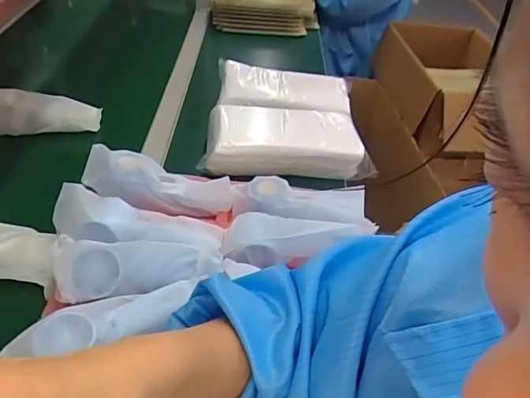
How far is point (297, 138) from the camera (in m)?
0.706
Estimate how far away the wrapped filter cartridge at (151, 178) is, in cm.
59.9
